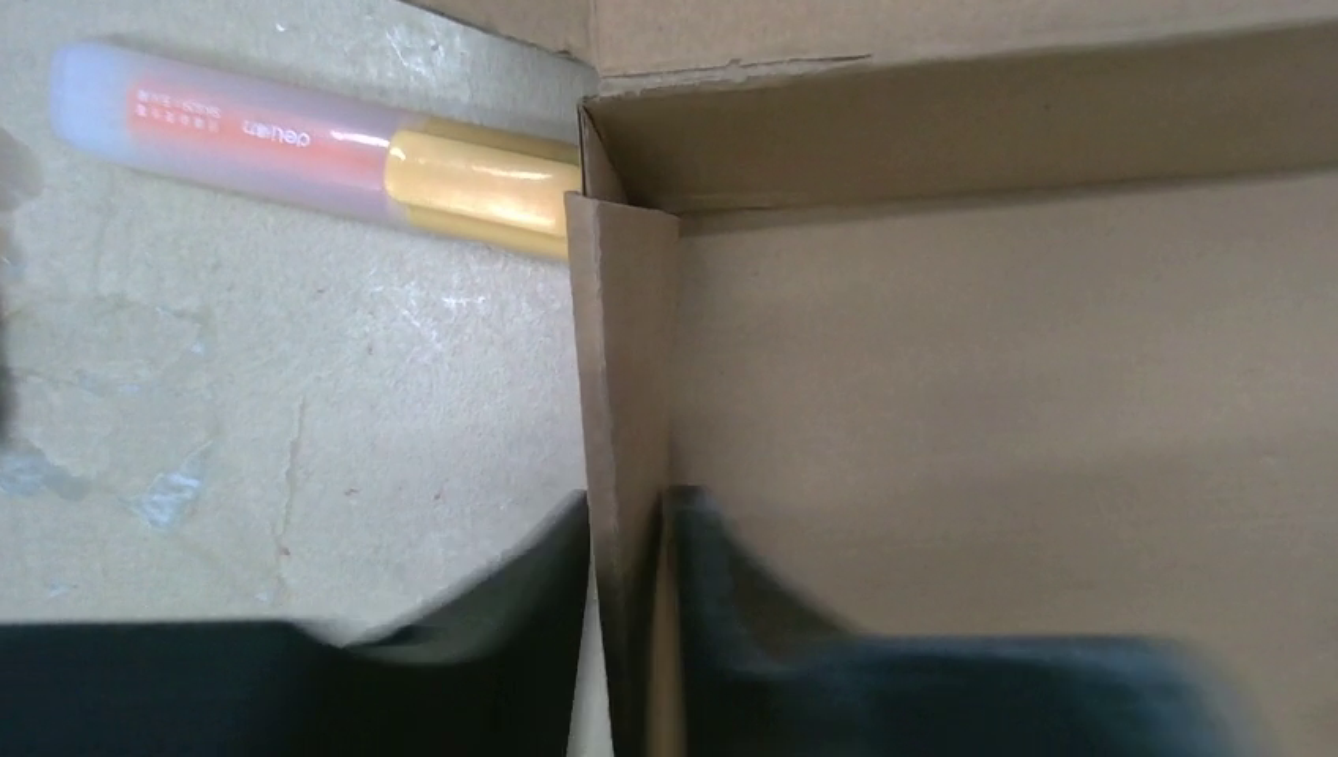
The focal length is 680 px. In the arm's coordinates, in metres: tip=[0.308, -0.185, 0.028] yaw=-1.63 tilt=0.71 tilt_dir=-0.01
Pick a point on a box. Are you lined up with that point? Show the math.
Box: pixel (955, 220)
Spot straight below the gripper: (647, 478)
Offset right in the image ≈ 0.068 m
Offset up in the image ≈ 0.060 m
Image right, in the arm's axes = (cos(yaw), sin(yaw)) = (cos(-1.63), sin(-1.63)) = (-0.059, -0.998)
Image up, in the arm's axes = (-sin(yaw), cos(yaw)) = (0.998, -0.059)
Move = offset right × image right + offset up × image up = 0.068 × (-0.059, -0.998) + 0.060 × (0.998, -0.059) = (0.056, -0.071) m
Target = tip + move = (0.308, -0.185) + (0.056, -0.071) = (0.364, -0.256) m
Distance to move = √(0.056² + (-0.071)²) = 0.090 m
Lined up (within 0.02 m)? 0.090 ≥ 0.02, so no
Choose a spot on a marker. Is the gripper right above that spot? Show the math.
Marker: pixel (272, 141)
Spot straight below the gripper: (647, 478)
Offset right in the image ≈ -0.076 m
Offset up in the image ≈ 0.074 m
Image right, in the arm's axes = (cos(yaw), sin(yaw)) = (cos(-1.63), sin(-1.63)) = (-0.059, -0.998)
Image up, in the arm's axes = (-sin(yaw), cos(yaw)) = (0.998, -0.059)
Move = offset right × image right + offset up × image up = -0.076 × (-0.059, -0.998) + 0.074 × (0.998, -0.059) = (0.078, 0.071) m
Target = tip + move = (0.308, -0.185) + (0.078, 0.071) = (0.386, -0.114) m
Distance to move = √(0.078² + 0.071²) = 0.105 m
Lined up (within 0.02 m)? 0.105 ≥ 0.02, so no
